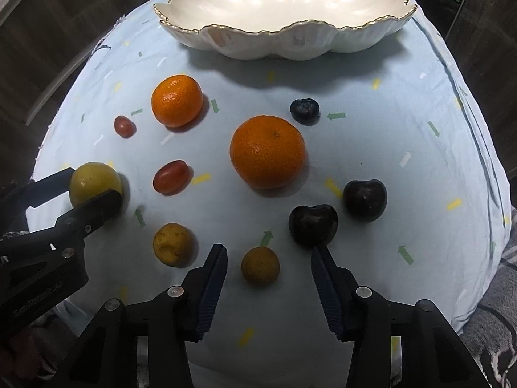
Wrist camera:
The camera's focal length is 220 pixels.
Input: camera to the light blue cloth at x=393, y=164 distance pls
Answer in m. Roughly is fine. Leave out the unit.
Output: 0.14
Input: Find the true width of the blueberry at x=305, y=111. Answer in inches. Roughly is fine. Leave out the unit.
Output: 1
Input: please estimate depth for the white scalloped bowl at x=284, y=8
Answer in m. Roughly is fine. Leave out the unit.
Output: 0.22
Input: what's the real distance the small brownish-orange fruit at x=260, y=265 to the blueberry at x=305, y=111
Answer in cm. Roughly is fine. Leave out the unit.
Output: 11
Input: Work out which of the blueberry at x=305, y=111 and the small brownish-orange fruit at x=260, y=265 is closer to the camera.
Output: small brownish-orange fruit
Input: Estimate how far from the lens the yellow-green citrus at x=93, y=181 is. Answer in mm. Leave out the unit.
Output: 126
